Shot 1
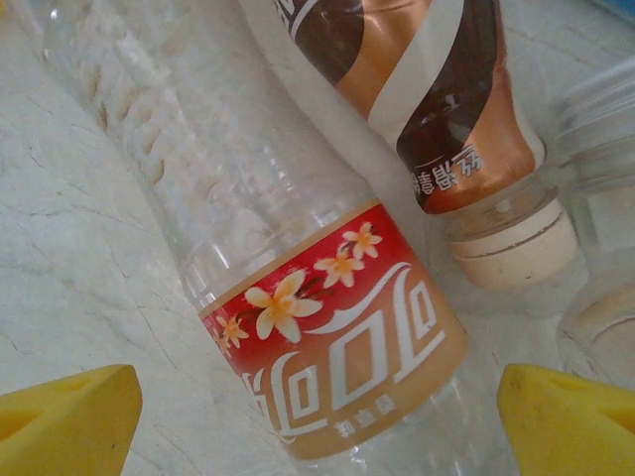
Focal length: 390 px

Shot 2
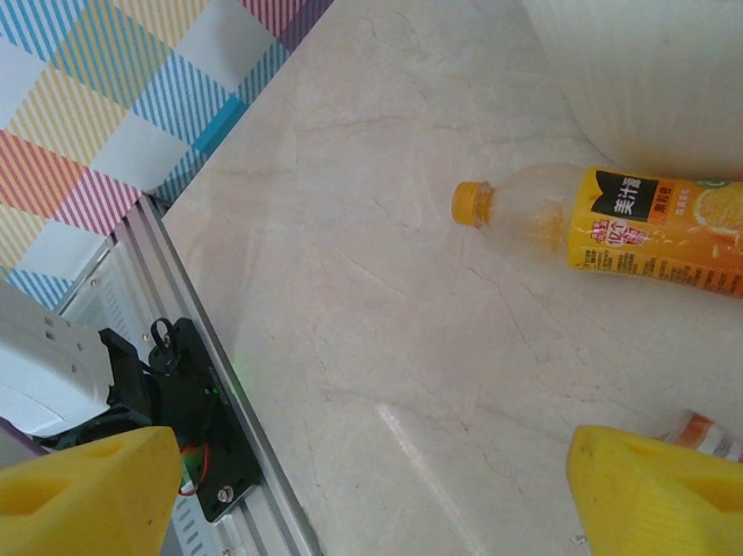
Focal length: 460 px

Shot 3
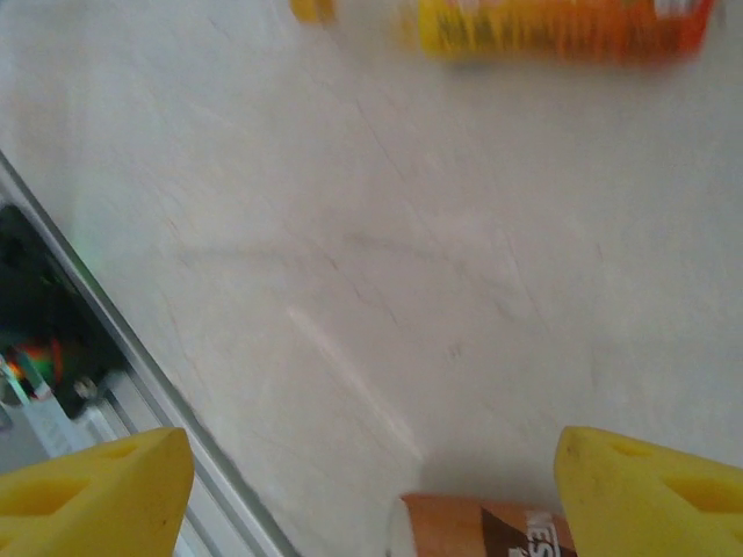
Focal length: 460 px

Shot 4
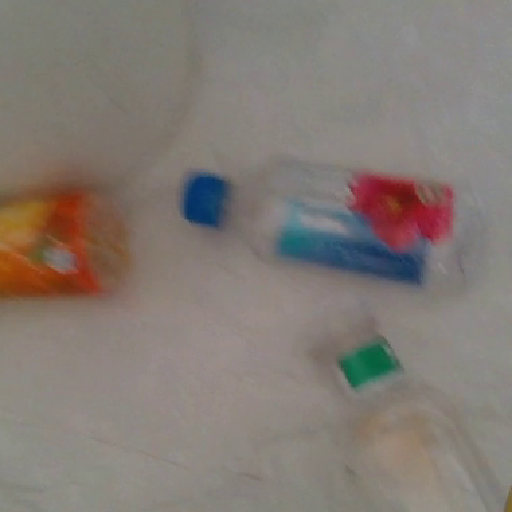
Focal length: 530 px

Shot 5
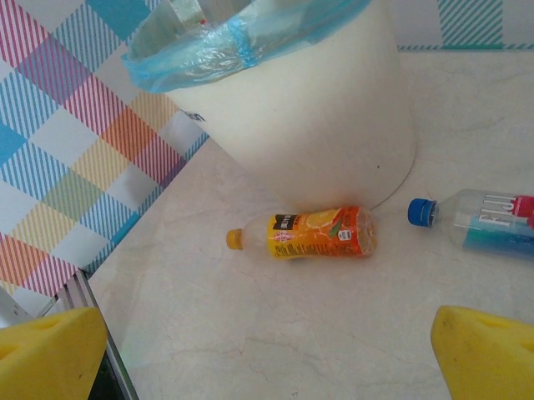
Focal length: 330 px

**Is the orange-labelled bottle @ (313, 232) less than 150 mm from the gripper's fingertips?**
No

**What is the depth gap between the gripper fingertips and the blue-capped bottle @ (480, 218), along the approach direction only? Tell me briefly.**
It's 199 mm.

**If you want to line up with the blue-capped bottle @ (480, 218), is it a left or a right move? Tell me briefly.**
Right, judging by the image.

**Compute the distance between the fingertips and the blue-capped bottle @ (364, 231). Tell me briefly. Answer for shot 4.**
The gap is 199 mm.

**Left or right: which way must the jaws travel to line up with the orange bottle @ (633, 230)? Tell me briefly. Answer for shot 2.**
Right, I think.

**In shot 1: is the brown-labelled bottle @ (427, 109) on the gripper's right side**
Yes

